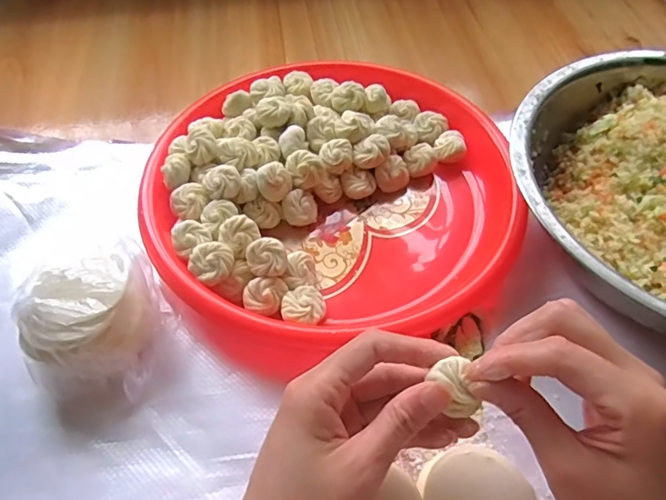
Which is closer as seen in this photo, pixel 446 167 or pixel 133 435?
pixel 133 435

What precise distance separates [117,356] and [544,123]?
14.75 inches

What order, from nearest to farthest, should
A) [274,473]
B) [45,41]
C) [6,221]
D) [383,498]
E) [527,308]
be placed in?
[274,473]
[383,498]
[527,308]
[6,221]
[45,41]

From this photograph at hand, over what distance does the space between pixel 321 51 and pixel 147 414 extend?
0.43 meters

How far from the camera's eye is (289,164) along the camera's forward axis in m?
0.42

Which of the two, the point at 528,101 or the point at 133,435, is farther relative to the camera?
the point at 528,101

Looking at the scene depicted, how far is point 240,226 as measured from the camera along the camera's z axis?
376mm

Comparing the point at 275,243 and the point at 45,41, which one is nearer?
the point at 275,243

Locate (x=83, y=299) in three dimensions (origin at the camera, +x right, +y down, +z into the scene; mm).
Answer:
(-154, 30, 320)

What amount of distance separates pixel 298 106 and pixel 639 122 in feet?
0.89

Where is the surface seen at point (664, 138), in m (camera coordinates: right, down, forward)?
(0.253, -0.085, 0.396)

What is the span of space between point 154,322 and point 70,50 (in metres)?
0.41

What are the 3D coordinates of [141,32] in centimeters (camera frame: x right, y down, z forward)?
(-22.5, -25.7, 61.0)

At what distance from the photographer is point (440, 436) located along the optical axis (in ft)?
0.85

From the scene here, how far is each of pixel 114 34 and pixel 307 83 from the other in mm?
278

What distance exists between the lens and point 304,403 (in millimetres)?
243

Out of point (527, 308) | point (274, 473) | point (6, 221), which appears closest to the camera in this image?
point (274, 473)

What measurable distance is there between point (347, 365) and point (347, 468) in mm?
46

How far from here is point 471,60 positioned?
57.7cm

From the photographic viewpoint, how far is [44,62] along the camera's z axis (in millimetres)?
580

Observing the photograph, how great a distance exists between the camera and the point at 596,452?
0.23 metres

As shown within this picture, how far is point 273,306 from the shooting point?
0.36 m

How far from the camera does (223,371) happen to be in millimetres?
352
